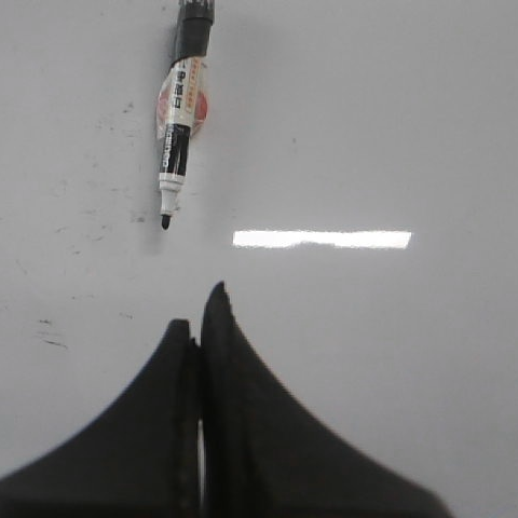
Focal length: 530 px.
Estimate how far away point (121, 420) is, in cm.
7.8
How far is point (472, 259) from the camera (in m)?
0.323
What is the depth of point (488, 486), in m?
0.308
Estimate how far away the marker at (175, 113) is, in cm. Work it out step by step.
True size ≈ 2.8 cm
Edge pixels: (157, 112), (204, 116)
Size in pixels = √((204 - 157)² + (116 - 112)²) = 47 px
Depth = focal length · true size / size in pixels = 530 · 2.8 / 47 = 31.6 cm
